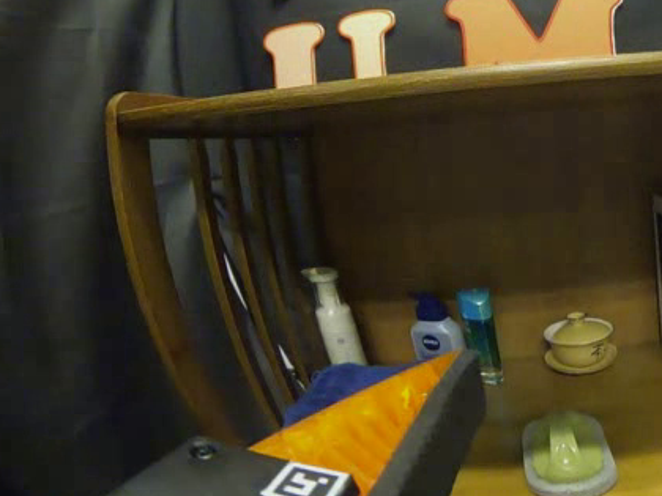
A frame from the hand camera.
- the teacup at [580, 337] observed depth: 54.0 cm
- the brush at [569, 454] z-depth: 37.7 cm
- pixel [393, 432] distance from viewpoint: 11.4 cm
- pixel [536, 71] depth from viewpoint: 23.9 cm
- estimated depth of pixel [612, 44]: 80.7 cm
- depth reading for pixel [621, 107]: 50.3 cm
